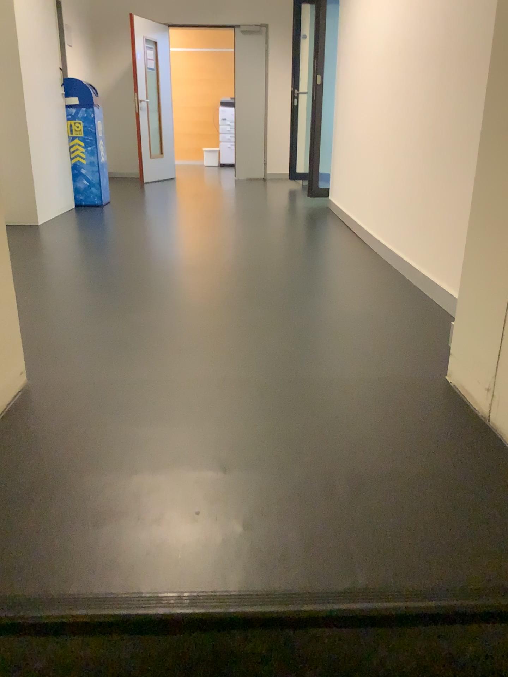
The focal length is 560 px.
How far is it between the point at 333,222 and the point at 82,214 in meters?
2.12

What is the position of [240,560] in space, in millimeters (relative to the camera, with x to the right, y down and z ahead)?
(-21, 390, 956)

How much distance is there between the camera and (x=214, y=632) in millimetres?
875

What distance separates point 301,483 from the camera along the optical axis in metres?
1.17

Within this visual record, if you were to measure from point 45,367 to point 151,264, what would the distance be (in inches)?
54.8

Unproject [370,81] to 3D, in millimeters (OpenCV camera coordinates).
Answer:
(741, -1571, 3549)

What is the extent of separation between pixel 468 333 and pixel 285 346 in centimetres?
61

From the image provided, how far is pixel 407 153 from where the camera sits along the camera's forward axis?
111 inches

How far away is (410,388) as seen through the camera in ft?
5.25

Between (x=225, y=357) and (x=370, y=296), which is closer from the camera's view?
(x=225, y=357)

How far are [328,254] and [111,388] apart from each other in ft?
6.65

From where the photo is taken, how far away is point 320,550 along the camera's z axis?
3.22 feet

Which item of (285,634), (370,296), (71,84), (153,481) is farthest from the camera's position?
(71,84)

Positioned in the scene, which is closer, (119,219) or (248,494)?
(248,494)

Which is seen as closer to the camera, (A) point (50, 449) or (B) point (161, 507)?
(B) point (161, 507)

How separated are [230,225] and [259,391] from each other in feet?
9.25

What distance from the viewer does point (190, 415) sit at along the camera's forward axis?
1.45 metres

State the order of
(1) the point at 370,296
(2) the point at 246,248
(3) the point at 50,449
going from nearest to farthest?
(3) the point at 50,449, (1) the point at 370,296, (2) the point at 246,248

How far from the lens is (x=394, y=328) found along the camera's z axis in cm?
209

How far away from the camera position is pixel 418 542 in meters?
1.00

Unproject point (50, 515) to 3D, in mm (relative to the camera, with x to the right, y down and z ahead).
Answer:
(-385, 351, 1069)

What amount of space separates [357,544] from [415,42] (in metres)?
2.48

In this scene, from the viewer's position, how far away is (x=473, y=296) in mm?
1487
